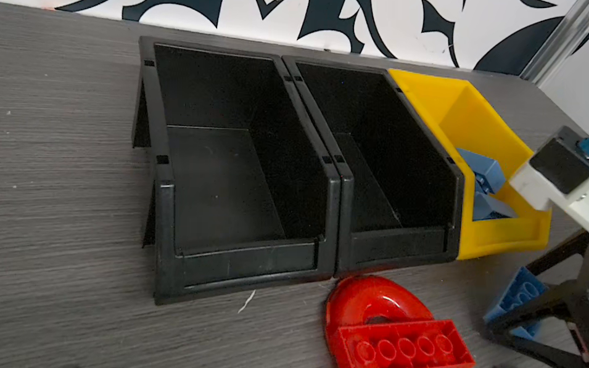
far object the spot at pixel column 419, row 270 vs the spot at pixel column 308, row 148: The spot at pixel column 419, row 270.
the spot at pixel column 240, row 107 camera range: 38.1 cm.
camera-to-spot at pixel column 12, row 256 distance: 25.7 cm.
distance from camera to the spot at pixel column 67, row 303: 25.1 cm.
